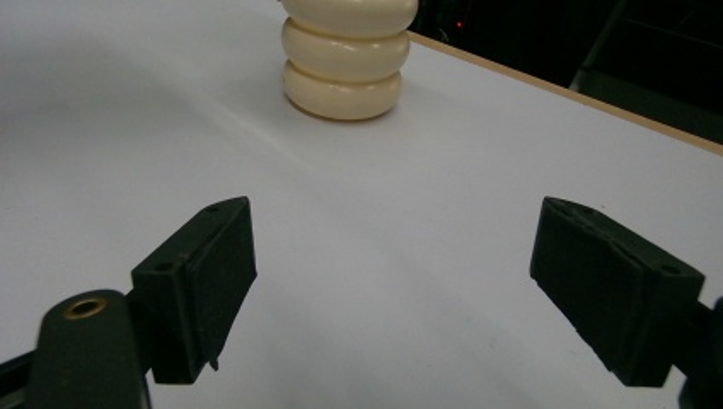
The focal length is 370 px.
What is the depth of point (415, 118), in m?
0.319
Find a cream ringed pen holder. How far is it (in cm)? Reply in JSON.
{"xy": [345, 40], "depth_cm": 25.8}
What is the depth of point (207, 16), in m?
0.453
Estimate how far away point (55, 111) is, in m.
0.270
